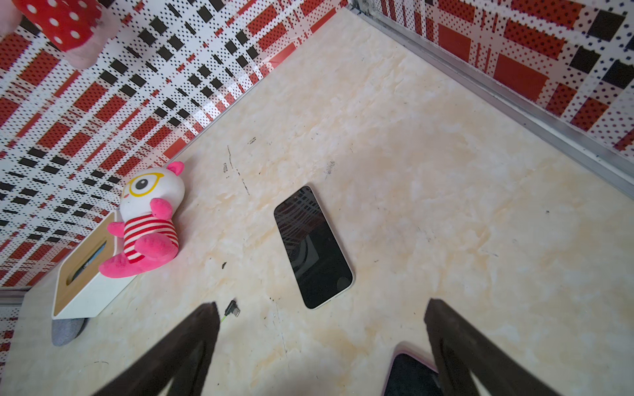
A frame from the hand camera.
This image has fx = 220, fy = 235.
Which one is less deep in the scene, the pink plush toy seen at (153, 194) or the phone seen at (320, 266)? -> phone
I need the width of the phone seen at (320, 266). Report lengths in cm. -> 7.1
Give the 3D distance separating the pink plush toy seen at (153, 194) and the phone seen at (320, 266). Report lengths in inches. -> 13.2
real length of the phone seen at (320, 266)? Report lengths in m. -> 0.149
